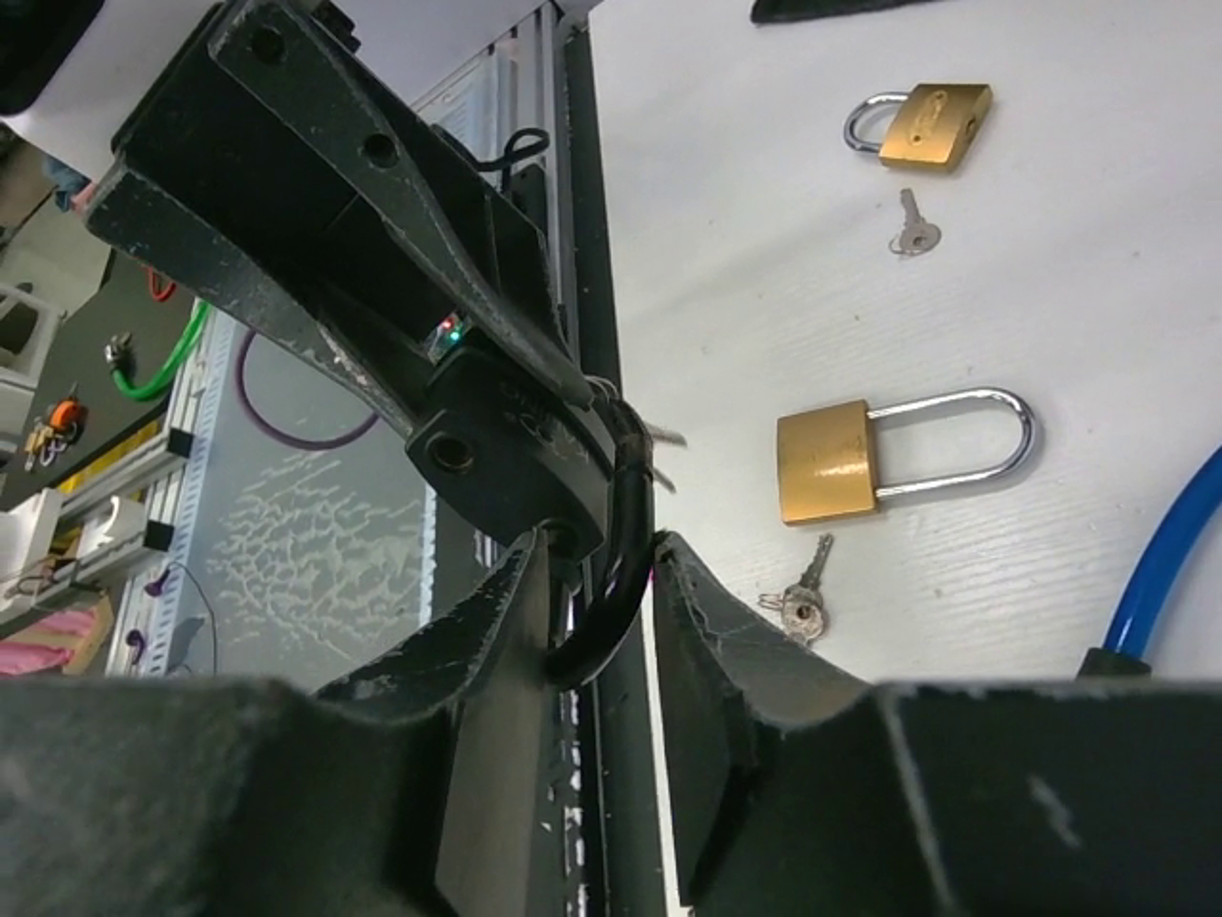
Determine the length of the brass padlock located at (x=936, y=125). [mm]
roughly 74 mm
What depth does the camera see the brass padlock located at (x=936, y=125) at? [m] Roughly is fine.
roughly 0.38 m
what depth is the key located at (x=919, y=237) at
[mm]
roughly 386 mm
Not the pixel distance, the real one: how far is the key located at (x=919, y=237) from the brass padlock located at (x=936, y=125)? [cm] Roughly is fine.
roughly 6 cm
